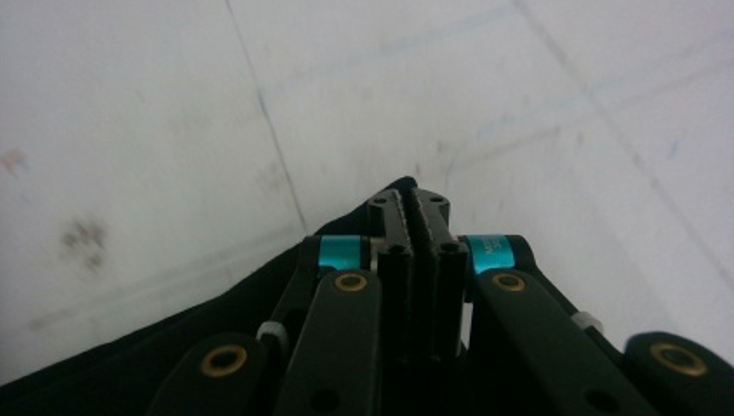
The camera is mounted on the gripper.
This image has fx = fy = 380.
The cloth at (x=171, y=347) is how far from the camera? Roughly 9.8 cm.
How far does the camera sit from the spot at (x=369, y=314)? Roughly 6.2 cm.
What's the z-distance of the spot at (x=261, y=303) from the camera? Roughly 10.3 cm.
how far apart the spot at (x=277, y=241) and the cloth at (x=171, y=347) Roughly 4.9 cm.
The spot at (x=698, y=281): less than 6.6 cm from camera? No.
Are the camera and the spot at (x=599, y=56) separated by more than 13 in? No.
